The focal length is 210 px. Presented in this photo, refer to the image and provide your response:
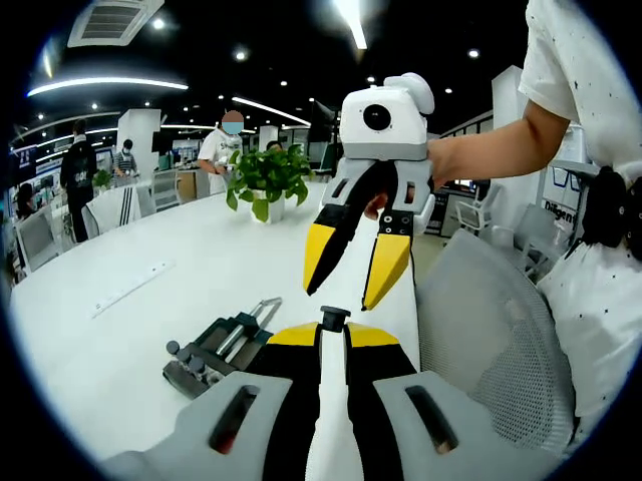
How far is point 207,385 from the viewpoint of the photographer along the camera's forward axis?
0.155m

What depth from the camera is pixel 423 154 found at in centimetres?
15.8

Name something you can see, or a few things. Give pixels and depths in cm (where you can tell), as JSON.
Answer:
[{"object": "stopper", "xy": [334, 319], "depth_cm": 11.8}, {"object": "mesh chair", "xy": [491, 330]}]

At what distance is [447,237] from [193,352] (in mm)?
3202

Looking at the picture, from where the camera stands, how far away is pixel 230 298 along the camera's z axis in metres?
0.370

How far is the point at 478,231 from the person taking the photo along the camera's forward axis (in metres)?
1.919

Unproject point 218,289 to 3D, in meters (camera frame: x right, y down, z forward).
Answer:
(-0.230, 0.120, 0.390)

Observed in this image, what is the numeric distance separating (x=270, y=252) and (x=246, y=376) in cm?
53.3

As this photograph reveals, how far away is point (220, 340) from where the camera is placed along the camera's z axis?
0.240 metres

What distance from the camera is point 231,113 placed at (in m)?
1.428

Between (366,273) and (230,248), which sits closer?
(366,273)

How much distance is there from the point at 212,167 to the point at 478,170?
1607 mm

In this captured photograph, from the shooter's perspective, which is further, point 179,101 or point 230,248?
point 179,101

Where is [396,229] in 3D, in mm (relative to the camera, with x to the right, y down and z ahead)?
(45, -1, 133)

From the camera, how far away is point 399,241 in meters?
0.128

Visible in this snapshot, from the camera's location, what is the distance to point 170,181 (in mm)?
2365

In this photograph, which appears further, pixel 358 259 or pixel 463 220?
pixel 463 220

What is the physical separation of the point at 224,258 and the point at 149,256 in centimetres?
26.2
